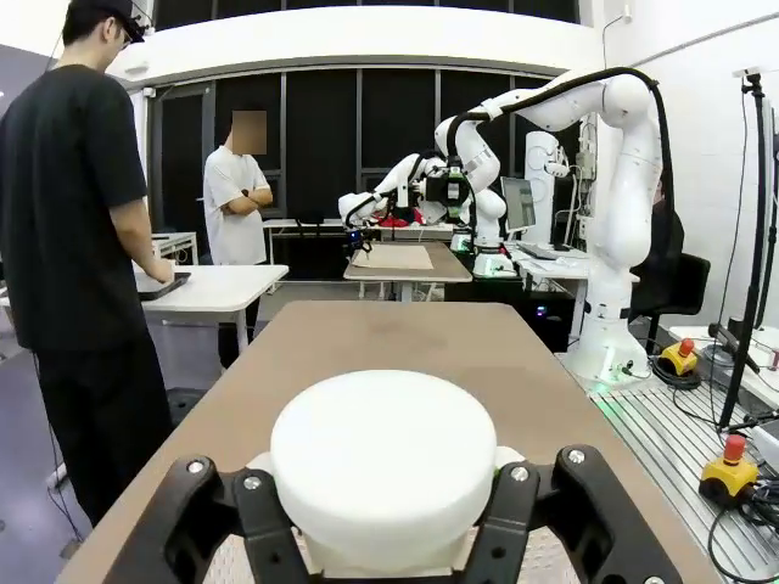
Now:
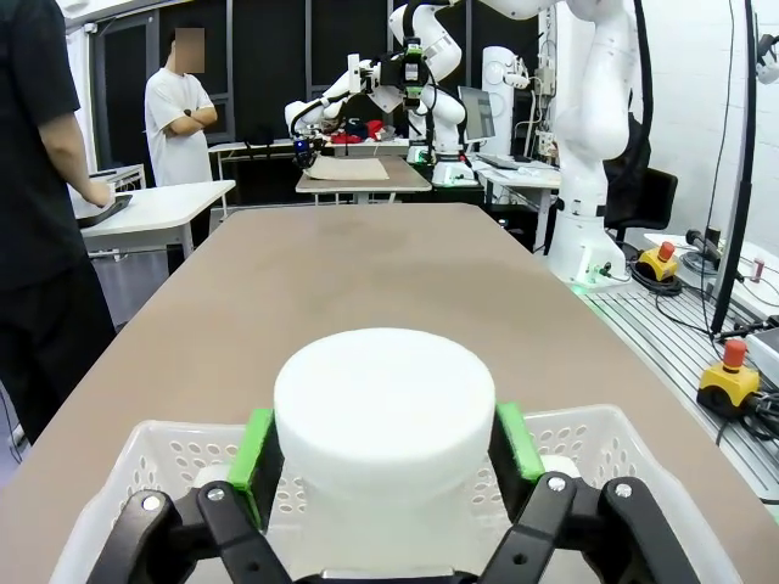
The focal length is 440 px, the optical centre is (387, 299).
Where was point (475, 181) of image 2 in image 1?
[514, 273]
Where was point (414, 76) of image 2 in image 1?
[455, 194]
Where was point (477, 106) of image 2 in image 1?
[519, 196]
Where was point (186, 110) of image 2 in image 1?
[244, 190]
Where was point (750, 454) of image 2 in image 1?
[742, 538]
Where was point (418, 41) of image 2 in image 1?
[459, 163]
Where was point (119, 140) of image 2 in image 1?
[173, 206]
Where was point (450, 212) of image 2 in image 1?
[486, 313]
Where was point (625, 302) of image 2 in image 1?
[644, 397]
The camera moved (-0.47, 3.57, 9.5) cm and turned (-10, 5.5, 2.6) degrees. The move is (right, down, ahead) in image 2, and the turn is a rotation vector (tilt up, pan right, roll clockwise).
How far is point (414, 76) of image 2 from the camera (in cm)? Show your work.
In image 1: (455, 194)
Lens distortion: too large to triangulate
Depth ≈ 69.3 cm
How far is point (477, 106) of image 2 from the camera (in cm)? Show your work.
In image 1: (519, 196)
Lens distortion: too large to triangulate
Depth ≈ 260.8 cm
